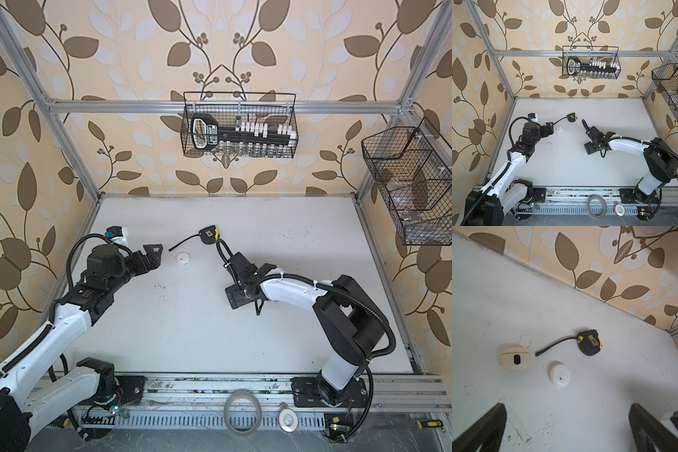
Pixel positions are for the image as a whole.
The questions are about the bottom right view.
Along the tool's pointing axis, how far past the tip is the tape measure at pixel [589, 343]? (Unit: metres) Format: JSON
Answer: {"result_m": 0.25}
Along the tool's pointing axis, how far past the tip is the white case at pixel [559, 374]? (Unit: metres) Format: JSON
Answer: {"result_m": 0.16}
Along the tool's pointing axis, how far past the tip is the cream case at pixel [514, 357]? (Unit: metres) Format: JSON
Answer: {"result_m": 0.15}
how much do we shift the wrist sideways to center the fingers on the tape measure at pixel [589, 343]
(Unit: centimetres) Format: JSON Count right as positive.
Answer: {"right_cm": 6}
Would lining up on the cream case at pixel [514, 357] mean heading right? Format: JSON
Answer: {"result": false}
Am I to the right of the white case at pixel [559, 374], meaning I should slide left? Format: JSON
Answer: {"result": true}
